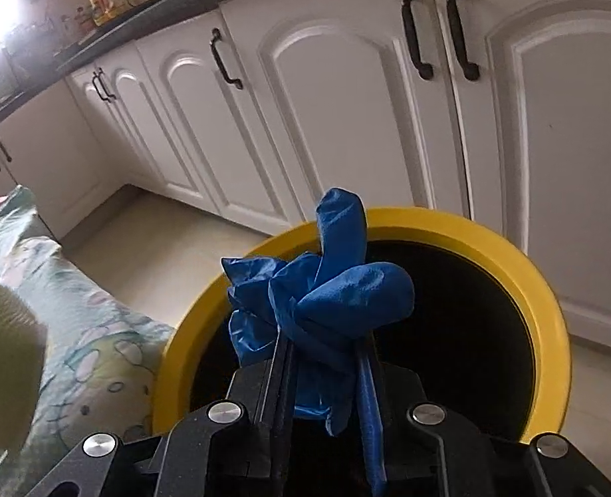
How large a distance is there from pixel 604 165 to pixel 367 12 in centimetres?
34.5

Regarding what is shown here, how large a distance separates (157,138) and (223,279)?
1002 millimetres

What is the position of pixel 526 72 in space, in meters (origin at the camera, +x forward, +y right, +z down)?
(0.368, 0.240, -0.191)

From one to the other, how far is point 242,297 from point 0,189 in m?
1.747

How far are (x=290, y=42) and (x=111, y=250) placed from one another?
4.243 ft

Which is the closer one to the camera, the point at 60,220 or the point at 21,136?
the point at 21,136

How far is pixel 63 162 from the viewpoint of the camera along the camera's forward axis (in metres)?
1.517

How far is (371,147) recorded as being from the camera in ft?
2.036

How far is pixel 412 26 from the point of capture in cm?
40.4

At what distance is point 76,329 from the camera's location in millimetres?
276

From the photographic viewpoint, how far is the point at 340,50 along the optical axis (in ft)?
1.715

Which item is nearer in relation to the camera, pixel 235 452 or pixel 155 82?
pixel 235 452

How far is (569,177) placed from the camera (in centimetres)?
41.5

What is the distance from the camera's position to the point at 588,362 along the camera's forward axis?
601 millimetres

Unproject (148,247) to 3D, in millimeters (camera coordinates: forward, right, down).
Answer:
(1463, -593, -2)

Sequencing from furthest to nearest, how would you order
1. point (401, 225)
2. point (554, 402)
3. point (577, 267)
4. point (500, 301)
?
point (577, 267)
point (401, 225)
point (500, 301)
point (554, 402)

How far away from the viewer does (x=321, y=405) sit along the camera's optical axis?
0.114 meters

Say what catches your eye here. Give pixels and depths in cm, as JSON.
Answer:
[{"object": "crumpled blue glove", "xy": [322, 291], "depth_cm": 10.5}, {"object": "yellow bin", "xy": [541, 291], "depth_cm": 22.0}]
